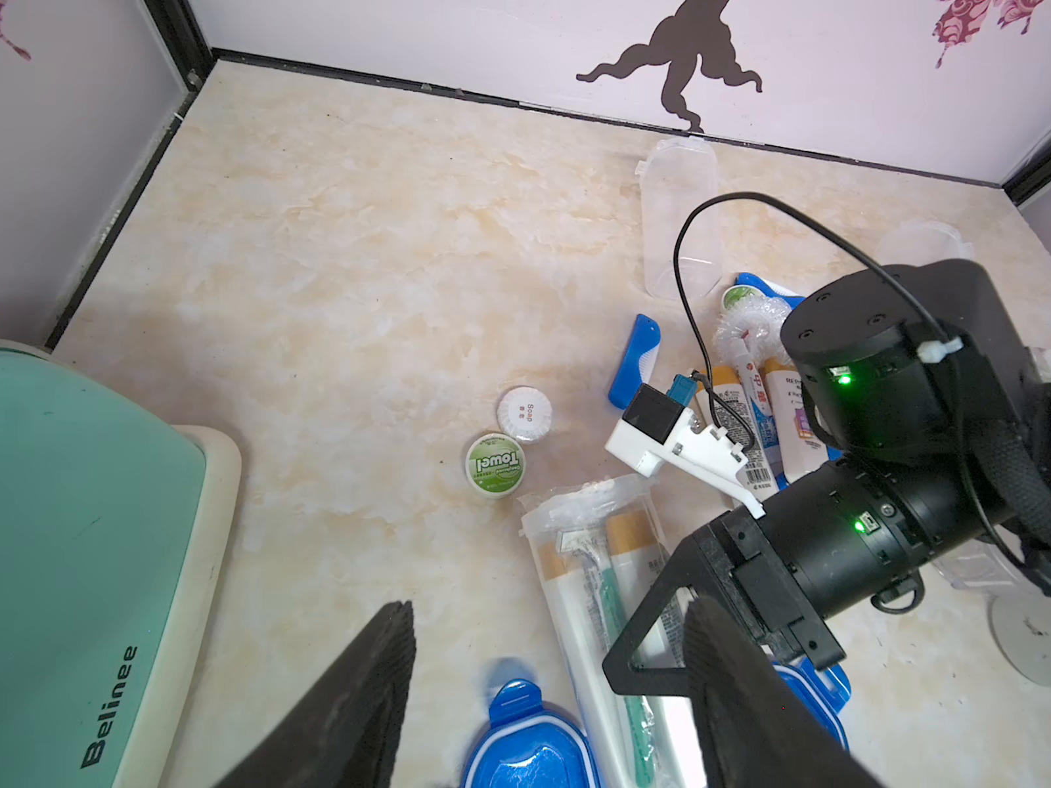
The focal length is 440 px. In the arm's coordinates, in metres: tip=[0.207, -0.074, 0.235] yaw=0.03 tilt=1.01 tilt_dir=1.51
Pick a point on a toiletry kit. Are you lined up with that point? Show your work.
Toiletry kit: pixel (630, 532)
Where the gripper would land, going straight down: (492, 645)
Gap right in the image ≈ 0.067 m
Gap up in the image ≈ 0.049 m
Image right, in the arm's axes = (cos(yaw), sin(yaw)) = (cos(0.03), sin(0.03)) = (1.000, 0.030)
Image up, in the arm's axes = (-sin(yaw), cos(yaw)) = (-0.030, 1.000)
Move = gap right * image right + gap up * image up = 0.067 * (1.000, 0.030) + 0.049 * (-0.030, 1.000) = (0.066, 0.051) m
Goal = tip + move = (0.207, -0.074) + (0.066, 0.051) = (0.273, -0.023) m
Distance to move = sqrt(0.066^2 + 0.051^2) = 0.083 m
Lined up (within 0.02 m)? 0.083 >= 0.02, so no
